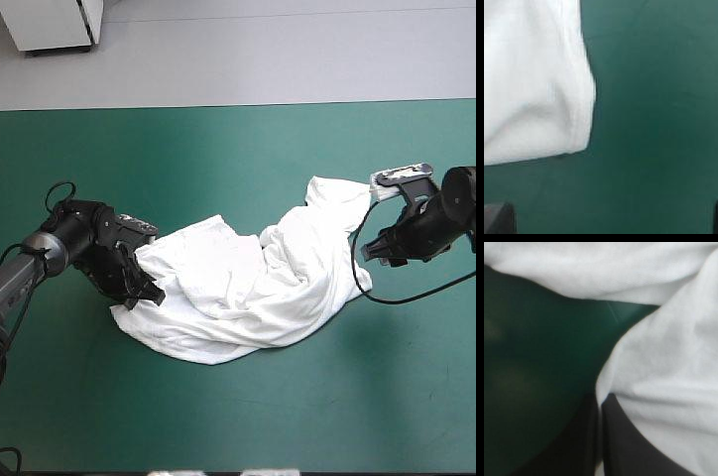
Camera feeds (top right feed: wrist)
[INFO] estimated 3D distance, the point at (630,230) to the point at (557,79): 67 millimeters
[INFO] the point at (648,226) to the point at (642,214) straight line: 5 millimeters
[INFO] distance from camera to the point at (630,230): 231 millimeters
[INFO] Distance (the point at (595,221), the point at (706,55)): 80 millimeters
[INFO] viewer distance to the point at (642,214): 230 millimeters
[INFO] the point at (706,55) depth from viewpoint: 223 millimeters
